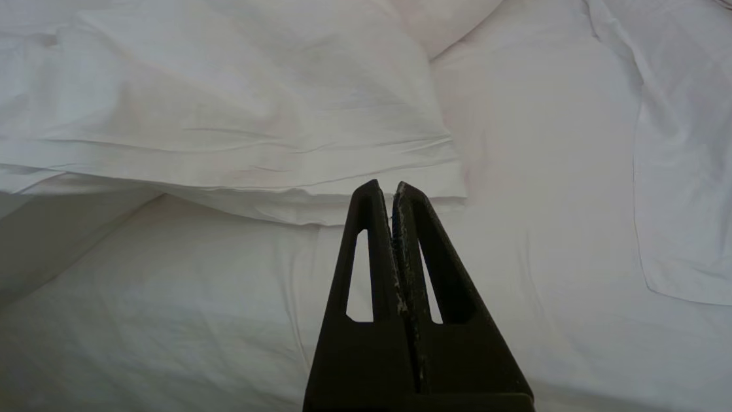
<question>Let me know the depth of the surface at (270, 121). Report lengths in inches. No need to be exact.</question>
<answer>13 inches</answer>
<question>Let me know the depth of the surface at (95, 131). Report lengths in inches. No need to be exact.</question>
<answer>10 inches</answer>
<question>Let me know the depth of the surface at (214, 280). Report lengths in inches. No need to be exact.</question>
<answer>14 inches</answer>
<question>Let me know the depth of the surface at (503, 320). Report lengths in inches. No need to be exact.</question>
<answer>12 inches</answer>
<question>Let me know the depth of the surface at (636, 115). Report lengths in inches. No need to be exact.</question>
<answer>18 inches</answer>
